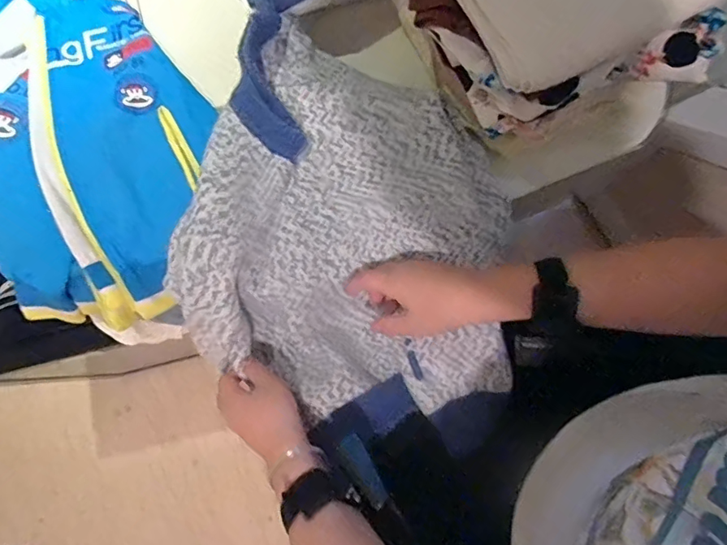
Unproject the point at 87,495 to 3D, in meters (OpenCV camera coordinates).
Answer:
(-0.606, 0.487, 1.058)

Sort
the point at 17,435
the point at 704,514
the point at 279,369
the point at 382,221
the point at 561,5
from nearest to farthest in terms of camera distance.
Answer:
the point at 704,514 → the point at 561,5 → the point at 382,221 → the point at 279,369 → the point at 17,435

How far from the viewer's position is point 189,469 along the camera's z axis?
1.049 m

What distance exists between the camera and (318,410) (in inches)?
21.23

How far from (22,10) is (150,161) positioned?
0.904 ft

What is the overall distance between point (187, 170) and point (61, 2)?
0.984 feet

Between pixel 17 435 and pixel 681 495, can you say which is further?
pixel 17 435

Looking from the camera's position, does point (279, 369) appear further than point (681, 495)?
Yes

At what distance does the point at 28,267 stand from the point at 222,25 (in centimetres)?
40.1

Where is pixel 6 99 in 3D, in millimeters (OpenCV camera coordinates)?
(-401, -194, 533)

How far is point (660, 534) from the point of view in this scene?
26.2 cm

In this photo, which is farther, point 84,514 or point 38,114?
point 84,514

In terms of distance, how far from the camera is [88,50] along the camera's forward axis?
0.567 m

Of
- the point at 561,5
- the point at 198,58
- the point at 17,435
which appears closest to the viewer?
the point at 561,5

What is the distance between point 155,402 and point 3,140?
2.272 ft

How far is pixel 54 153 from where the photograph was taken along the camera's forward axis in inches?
20.37

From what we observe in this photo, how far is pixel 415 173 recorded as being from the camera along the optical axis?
526mm

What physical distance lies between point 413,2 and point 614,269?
1.053 feet

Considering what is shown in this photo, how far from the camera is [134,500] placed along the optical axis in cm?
105.4

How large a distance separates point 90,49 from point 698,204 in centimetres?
89.1

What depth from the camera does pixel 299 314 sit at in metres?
0.534

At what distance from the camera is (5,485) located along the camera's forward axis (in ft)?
3.452

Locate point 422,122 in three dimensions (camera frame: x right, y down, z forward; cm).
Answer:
(6.4, -16.3, 52.1)
